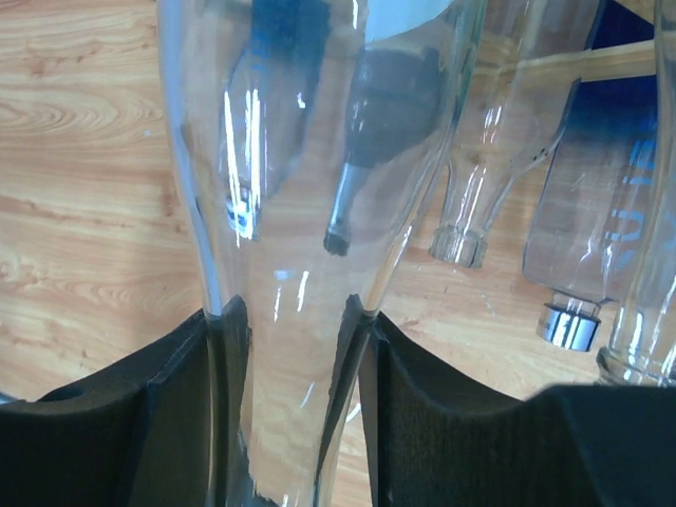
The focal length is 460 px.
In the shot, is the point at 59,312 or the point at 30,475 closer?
the point at 30,475

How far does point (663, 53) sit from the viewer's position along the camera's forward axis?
153mm

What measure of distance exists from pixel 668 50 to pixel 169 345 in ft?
0.572

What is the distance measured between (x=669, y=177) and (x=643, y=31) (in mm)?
109

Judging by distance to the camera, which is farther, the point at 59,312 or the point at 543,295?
the point at 59,312

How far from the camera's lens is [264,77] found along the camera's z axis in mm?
119

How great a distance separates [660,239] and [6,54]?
0.704 metres

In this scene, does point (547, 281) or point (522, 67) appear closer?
point (522, 67)

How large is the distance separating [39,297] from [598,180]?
2.004ft

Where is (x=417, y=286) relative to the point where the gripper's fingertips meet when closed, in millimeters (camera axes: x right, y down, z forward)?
(85, 11, 257)

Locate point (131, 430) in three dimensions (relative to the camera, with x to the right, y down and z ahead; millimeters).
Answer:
(-31, 26, 65)

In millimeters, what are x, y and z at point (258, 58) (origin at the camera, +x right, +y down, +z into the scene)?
(-21, -51, 117)

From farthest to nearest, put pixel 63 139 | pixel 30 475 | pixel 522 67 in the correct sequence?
1. pixel 63 139
2. pixel 522 67
3. pixel 30 475

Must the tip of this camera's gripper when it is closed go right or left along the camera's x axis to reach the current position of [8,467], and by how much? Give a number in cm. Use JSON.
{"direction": "left", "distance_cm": 1.8}

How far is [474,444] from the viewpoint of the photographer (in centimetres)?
4.9

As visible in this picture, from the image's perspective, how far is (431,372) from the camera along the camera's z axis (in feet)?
0.289

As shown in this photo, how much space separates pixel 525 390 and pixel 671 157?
27.6cm

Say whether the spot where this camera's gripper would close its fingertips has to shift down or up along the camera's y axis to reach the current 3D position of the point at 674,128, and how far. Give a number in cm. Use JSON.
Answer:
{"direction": "up", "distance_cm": 5.9}

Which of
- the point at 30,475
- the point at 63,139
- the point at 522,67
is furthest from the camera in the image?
the point at 63,139

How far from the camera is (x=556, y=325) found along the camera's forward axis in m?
0.300

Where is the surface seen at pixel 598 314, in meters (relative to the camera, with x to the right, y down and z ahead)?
(0.167, 0.039, 0.301)

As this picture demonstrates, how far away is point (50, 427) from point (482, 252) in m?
0.238

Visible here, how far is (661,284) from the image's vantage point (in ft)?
0.498

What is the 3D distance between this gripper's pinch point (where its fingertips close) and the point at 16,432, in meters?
0.107

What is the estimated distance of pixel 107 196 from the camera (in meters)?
0.509

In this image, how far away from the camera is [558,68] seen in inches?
9.36

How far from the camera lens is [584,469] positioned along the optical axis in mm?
34
